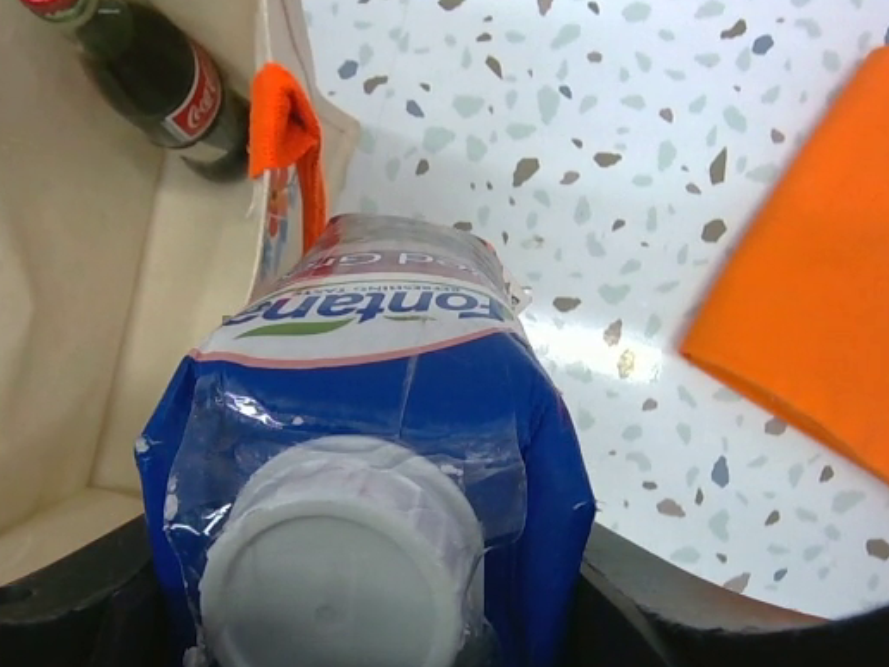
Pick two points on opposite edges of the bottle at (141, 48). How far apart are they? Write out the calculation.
True size ≈ 4.8 cm
Edges: (103, 94), (167, 19)
Apparent size = √((167 - 103)² + (94 - 19)²) = 99 px
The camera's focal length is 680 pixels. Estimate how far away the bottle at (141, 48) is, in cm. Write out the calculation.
Depth = focal length · true size / apparent size = 680 · 4.8 / 99 = 33.0 cm
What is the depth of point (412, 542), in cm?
7.1
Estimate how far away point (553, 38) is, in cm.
48.6
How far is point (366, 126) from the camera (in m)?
0.496
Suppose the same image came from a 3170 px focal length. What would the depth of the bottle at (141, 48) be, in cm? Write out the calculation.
Depth = focal length · true size / apparent size = 3170 · 4.8 / 99 = 153.7 cm
